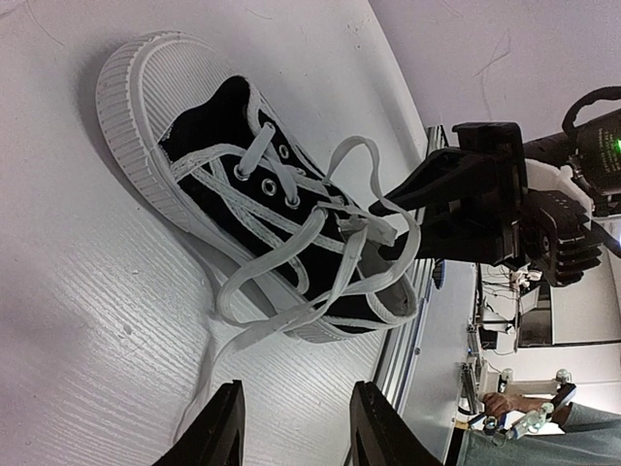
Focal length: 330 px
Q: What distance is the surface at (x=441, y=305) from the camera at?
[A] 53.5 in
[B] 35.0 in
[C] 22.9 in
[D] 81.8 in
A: [C]
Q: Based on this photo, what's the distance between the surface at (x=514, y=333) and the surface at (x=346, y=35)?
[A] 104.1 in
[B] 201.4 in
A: [A]
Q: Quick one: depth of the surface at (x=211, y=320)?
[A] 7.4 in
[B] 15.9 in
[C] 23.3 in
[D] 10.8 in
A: [A]
